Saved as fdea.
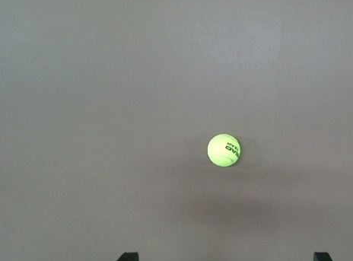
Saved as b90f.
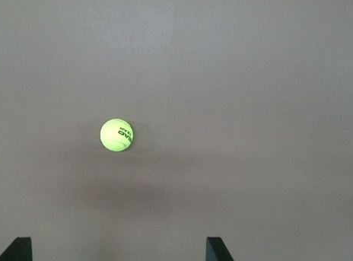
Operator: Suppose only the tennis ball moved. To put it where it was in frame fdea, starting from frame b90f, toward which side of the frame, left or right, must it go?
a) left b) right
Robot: b
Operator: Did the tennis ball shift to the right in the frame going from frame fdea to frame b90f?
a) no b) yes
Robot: a
